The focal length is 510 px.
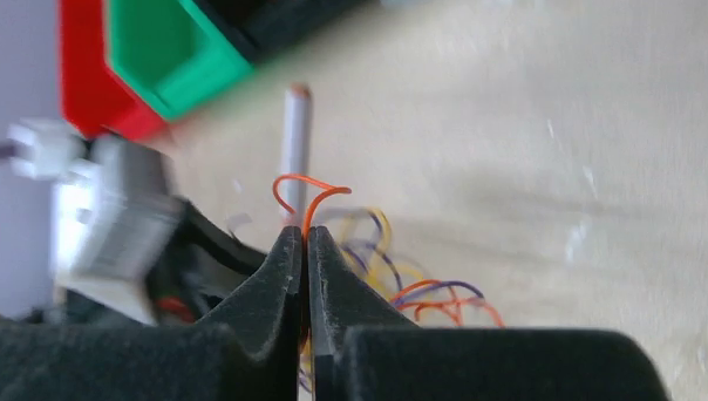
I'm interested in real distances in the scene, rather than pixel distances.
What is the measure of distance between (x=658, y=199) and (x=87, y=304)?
0.252 meters

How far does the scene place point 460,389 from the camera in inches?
1.27

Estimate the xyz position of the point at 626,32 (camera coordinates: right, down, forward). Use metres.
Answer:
(0.119, -0.074, 0.230)

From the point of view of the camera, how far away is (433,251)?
291mm

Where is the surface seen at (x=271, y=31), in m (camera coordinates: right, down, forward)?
(-0.055, -0.111, 0.327)

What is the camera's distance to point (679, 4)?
0.713 ft

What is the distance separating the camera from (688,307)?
0.214 meters

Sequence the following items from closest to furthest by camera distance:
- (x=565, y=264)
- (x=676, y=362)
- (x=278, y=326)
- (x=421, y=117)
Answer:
(x=278, y=326), (x=676, y=362), (x=565, y=264), (x=421, y=117)

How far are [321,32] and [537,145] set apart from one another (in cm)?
15.2

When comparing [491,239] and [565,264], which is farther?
[491,239]

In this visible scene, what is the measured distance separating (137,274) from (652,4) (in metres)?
0.242

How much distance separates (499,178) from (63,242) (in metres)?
0.202

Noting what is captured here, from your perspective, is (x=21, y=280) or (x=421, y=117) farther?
(x=21, y=280)

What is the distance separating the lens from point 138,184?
0.574 feet

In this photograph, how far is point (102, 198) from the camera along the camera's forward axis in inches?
6.61

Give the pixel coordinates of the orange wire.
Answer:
(308,213)

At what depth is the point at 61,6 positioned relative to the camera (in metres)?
0.485

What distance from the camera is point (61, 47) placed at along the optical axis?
0.480 meters
